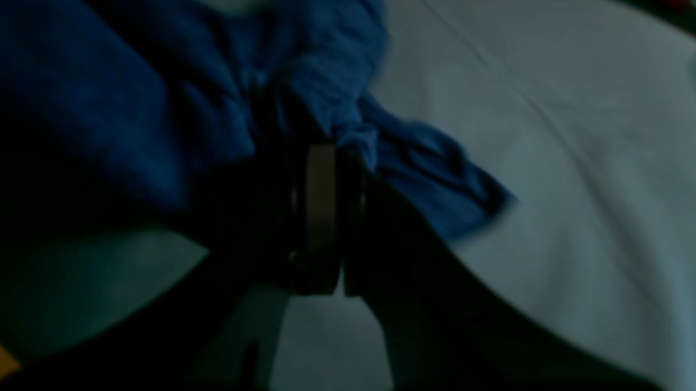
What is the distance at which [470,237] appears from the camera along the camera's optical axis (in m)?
0.290

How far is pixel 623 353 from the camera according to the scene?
0.861 ft

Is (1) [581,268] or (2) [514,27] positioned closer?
(1) [581,268]

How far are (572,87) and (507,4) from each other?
0.130 meters

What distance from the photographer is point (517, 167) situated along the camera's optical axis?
1.064 ft

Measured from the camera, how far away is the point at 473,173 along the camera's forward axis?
0.987 feet

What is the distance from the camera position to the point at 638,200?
0.312 meters

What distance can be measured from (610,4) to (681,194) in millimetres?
245

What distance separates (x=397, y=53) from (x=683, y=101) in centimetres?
28.6

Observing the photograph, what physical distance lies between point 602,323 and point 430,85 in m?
0.246

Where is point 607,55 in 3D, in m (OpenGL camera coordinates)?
(0.275, 0.149, -0.385)

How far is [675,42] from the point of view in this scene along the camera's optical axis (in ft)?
1.303

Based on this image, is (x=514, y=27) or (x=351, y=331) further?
(x=514, y=27)

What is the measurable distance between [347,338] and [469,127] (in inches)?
8.64

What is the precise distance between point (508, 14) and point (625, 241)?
0.271 meters

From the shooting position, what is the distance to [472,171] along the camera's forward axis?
0.989 ft

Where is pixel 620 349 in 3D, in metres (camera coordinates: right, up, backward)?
(0.193, -0.110, -0.264)

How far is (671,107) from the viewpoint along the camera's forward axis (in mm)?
357

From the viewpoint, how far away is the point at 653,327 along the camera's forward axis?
0.881 feet

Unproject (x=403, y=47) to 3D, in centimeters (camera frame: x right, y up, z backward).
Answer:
(5.9, 15.9, -38.1)

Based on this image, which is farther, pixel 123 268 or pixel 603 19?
pixel 603 19
